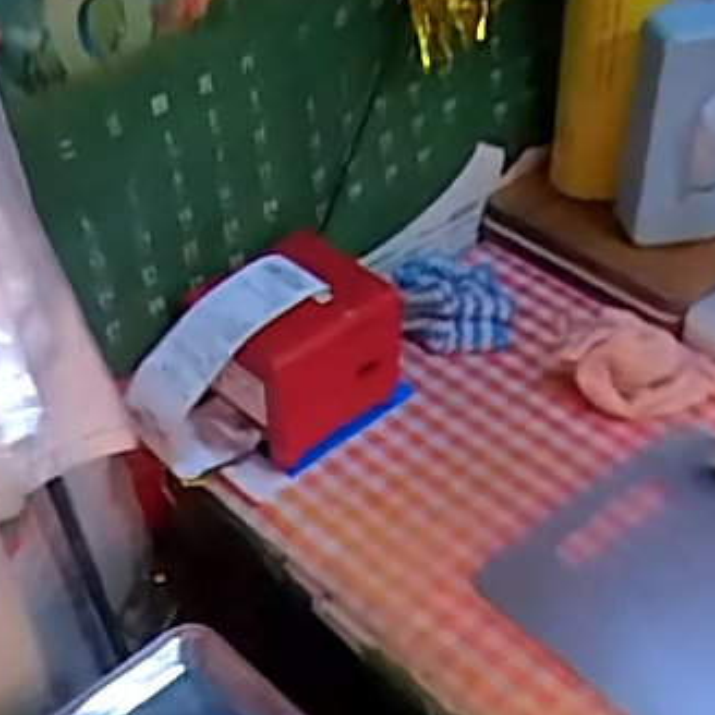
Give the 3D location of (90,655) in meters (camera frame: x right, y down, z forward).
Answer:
(-0.221, 0.246, 0.995)

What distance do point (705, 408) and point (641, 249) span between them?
0.157 m

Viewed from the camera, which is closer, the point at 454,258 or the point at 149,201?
the point at 149,201

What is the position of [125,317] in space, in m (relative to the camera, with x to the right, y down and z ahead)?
(-0.169, -0.029, 0.882)

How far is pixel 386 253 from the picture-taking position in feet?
3.405

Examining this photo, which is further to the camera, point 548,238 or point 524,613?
point 548,238

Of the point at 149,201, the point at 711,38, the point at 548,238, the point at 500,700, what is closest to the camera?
the point at 500,700

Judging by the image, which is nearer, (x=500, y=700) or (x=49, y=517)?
(x=500, y=700)

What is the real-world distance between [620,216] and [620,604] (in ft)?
1.220

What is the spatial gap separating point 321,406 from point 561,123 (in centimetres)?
38.7

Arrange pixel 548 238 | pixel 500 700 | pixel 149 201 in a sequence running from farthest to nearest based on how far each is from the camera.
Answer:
1. pixel 548 238
2. pixel 149 201
3. pixel 500 700

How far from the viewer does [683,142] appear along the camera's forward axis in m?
0.985

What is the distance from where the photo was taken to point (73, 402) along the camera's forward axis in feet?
2.083

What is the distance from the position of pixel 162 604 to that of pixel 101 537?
3.92 inches

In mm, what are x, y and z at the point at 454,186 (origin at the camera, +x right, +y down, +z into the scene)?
(84, -148, 1068)

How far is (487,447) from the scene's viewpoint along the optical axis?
36.75 inches

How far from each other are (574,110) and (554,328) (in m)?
0.193

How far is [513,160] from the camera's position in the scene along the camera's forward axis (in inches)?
43.82

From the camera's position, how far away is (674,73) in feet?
3.083

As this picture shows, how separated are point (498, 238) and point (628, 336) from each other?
8.08 inches

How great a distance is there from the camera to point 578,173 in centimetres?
109.9

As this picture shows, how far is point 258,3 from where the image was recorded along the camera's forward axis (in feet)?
2.721

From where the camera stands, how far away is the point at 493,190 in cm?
110.0
